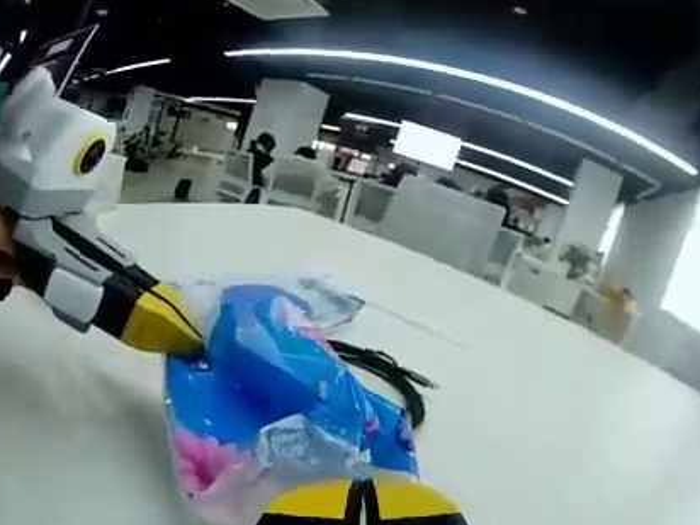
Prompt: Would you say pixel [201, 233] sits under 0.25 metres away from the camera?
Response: No.

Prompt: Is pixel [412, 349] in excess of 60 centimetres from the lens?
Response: No.

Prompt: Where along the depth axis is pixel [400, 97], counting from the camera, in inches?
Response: Around 202 inches.

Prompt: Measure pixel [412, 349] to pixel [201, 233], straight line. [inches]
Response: Around 16 inches.

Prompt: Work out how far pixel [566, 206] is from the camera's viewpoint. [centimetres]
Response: Around 484 centimetres.

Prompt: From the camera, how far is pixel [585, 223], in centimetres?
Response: Around 461 centimetres.

